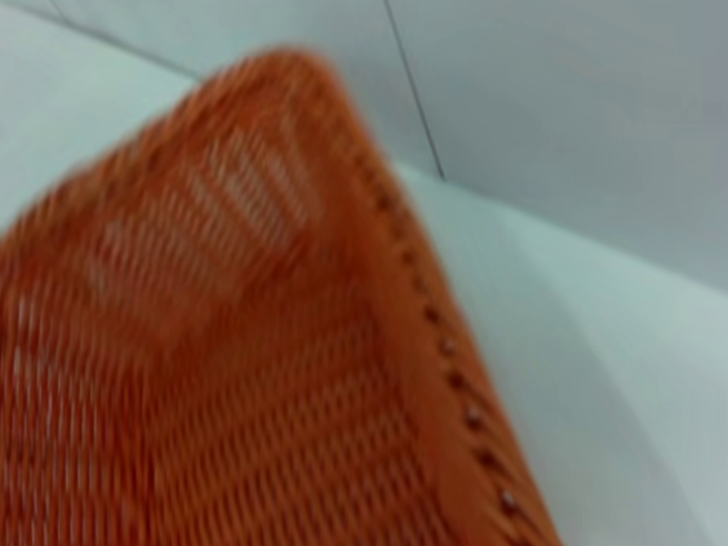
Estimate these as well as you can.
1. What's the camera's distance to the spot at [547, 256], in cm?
38.8 cm
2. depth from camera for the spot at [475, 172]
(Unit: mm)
407 mm
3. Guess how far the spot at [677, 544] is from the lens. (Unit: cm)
29.0 cm
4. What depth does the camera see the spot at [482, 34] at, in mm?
328 mm
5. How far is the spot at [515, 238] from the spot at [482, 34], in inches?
4.4 in
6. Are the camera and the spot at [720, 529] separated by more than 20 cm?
Yes
